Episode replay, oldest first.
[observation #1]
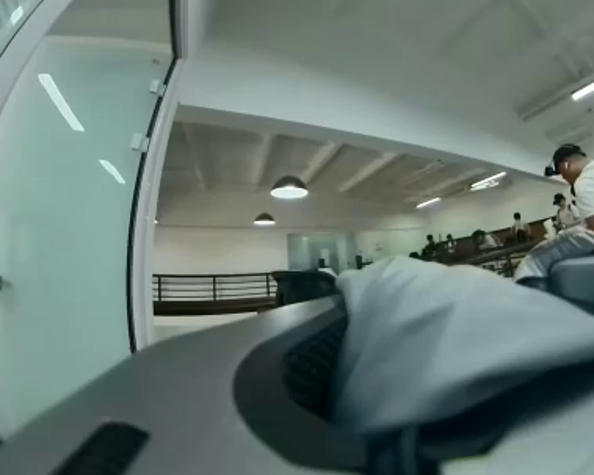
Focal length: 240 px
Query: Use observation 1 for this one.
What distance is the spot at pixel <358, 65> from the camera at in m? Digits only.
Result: 1.82
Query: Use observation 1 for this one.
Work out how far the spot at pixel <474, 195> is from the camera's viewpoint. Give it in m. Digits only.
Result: 5.56
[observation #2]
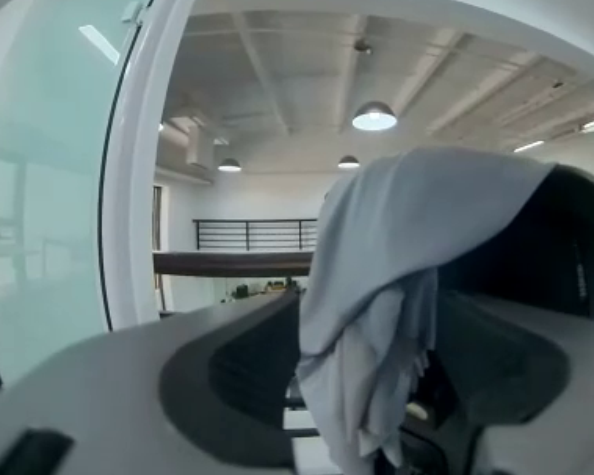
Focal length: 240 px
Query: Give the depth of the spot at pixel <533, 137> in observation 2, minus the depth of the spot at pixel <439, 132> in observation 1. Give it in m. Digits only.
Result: 1.78
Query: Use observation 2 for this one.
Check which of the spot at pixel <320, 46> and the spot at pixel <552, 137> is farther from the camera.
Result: spot at pixel <552, 137>
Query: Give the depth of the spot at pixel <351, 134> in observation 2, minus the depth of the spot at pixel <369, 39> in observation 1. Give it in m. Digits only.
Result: 3.99
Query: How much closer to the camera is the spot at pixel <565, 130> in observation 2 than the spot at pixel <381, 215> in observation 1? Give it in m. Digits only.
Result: 4.69
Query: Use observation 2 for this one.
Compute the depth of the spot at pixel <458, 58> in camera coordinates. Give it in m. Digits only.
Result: 2.47
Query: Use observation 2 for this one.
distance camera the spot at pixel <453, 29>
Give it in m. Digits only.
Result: 0.75
